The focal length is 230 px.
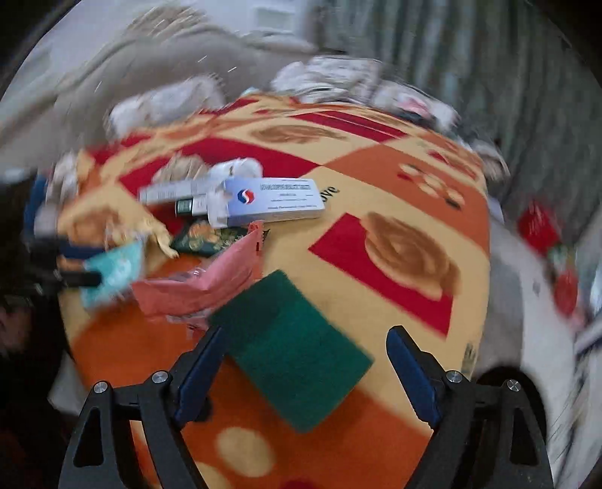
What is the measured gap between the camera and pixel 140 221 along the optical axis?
219 mm

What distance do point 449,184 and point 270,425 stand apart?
51.5cm

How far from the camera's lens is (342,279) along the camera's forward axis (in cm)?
21.1

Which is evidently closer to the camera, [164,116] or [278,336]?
[278,336]

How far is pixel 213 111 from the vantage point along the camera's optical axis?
0.821m

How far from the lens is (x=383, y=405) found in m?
0.138

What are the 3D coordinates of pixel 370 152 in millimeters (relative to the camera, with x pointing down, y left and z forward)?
(-247, -145, 440)

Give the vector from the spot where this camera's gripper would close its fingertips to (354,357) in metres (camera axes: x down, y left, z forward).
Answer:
(0.021, -0.032, 0.008)

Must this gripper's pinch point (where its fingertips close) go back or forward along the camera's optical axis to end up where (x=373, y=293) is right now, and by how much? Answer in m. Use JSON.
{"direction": "forward", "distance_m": 0.075}

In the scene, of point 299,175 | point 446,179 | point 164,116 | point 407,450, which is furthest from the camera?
point 164,116

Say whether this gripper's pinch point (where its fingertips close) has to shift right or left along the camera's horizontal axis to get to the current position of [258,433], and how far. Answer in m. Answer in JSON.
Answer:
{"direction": "left", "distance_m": 0.029}

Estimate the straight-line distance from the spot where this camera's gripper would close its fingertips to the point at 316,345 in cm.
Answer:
1.7

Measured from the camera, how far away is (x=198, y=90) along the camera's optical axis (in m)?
0.829

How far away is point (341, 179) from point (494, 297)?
1.051m

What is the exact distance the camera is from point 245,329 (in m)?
0.135

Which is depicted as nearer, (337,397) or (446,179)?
(337,397)

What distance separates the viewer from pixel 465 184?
42.1 cm

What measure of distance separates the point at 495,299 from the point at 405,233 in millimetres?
1009

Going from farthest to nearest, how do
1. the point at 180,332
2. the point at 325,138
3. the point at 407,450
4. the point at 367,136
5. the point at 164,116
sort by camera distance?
the point at 164,116
the point at 367,136
the point at 325,138
the point at 180,332
the point at 407,450

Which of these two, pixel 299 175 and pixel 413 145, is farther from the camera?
pixel 413 145

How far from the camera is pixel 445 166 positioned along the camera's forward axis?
47.8 cm

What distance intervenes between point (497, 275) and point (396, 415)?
4.231 ft

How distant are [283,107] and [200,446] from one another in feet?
3.433

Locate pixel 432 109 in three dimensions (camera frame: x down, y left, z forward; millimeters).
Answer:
(-1052, -868, 1096)

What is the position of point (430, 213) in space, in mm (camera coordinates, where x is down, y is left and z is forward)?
(-81, -194, 306)

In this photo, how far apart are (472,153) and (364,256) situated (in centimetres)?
95.3

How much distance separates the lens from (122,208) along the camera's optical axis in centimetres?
25.9
